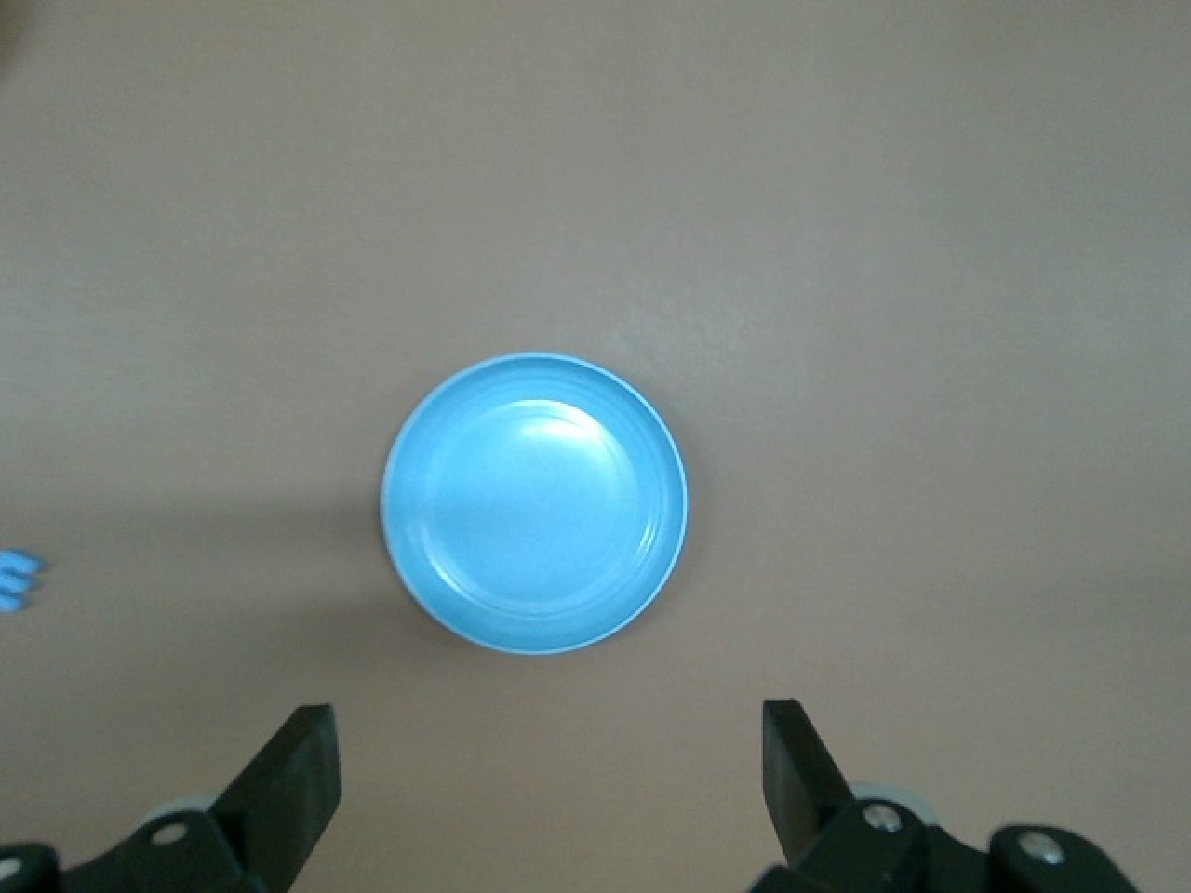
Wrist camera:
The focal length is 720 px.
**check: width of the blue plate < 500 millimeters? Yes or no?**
Yes

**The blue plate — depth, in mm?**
Roughly 493 millimeters

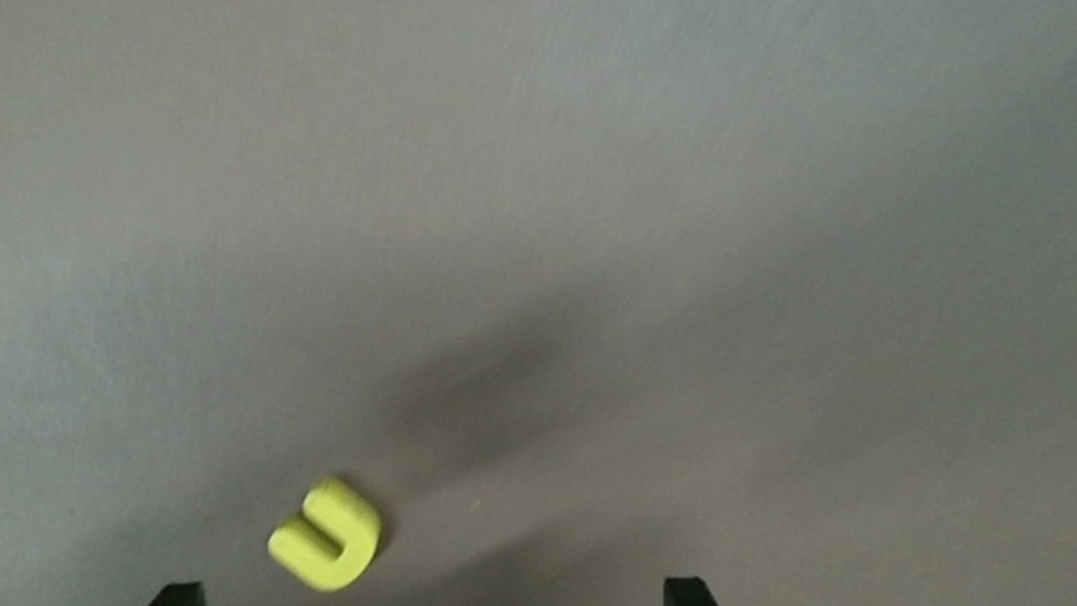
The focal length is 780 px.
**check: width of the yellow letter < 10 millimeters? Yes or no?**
No

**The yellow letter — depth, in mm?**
Roughly 206 millimeters

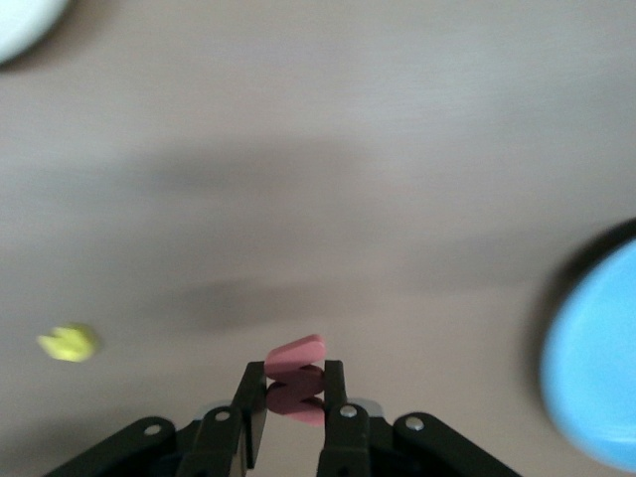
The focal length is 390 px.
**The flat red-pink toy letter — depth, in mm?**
Roughly 146 millimeters

